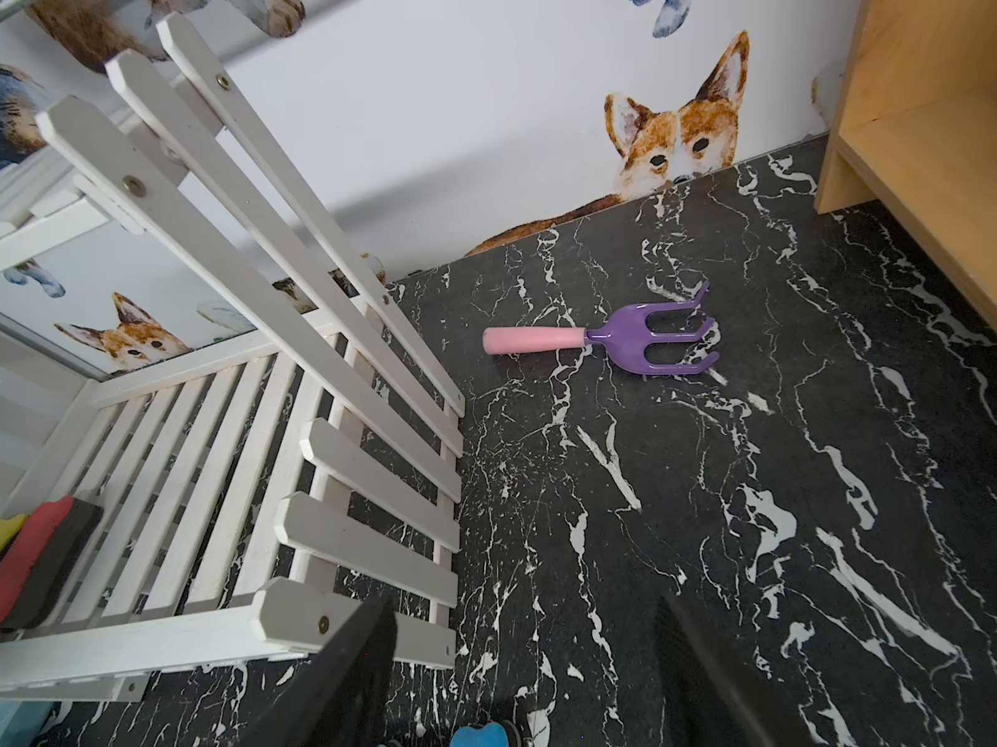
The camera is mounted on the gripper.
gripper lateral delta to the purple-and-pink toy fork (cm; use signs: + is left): -9
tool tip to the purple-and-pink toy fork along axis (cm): 29
